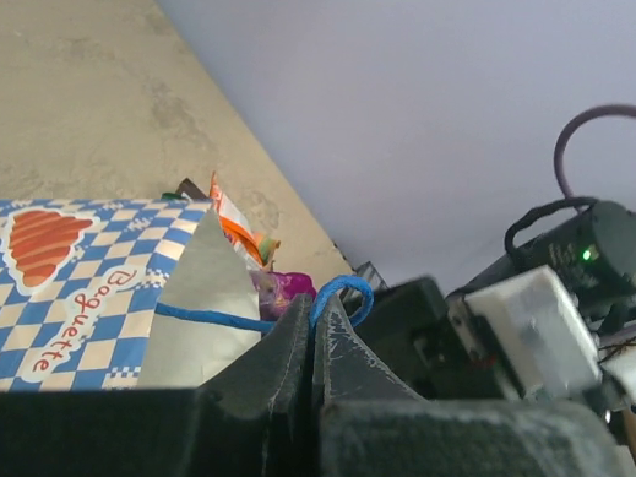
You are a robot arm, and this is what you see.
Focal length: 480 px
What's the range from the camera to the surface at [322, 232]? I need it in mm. 900 mm
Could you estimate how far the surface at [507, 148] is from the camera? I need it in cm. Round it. 75 cm
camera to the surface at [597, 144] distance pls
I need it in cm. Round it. 69 cm
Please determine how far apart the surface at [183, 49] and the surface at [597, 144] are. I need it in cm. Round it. 69 cm
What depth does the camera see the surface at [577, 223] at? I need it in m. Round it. 0.27 m
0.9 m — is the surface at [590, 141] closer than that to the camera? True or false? True
